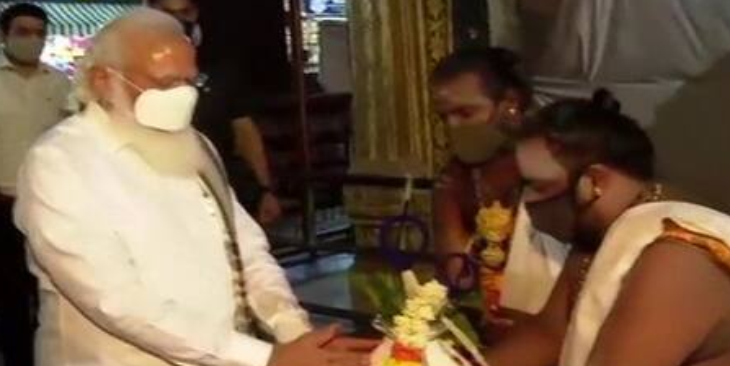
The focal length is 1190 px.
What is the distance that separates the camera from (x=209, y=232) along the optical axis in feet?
7.50

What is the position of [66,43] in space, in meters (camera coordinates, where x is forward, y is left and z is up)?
(12.06, 3.02, 1.41)

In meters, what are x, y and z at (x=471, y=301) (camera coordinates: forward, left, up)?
(2.97, -0.27, -0.30)

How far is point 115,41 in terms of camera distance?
2.25 metres

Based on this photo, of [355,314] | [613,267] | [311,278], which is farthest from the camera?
[311,278]

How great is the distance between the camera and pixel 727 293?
1.90 meters

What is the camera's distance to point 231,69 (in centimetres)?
772

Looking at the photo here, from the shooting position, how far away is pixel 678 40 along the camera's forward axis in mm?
4797

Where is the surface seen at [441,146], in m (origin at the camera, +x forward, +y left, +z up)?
(5.32, -0.34, 0.16)

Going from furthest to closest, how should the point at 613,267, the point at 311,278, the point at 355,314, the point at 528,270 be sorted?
1. the point at 311,278
2. the point at 355,314
3. the point at 528,270
4. the point at 613,267

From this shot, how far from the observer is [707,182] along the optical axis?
4.74 meters

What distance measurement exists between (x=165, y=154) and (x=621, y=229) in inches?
34.1

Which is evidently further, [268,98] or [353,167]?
[268,98]

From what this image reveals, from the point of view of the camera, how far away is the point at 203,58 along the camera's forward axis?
7.20m

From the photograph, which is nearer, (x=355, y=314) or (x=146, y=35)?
(x=146, y=35)

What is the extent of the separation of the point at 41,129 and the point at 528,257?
121 inches

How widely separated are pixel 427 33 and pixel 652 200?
3.39 m

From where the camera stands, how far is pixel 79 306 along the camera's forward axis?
2157mm

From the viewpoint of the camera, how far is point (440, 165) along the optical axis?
5.35 metres

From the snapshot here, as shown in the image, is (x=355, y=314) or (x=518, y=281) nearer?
(x=518, y=281)

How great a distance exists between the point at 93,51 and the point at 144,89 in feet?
0.45

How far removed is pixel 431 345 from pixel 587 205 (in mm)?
386

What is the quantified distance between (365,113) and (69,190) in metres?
3.51
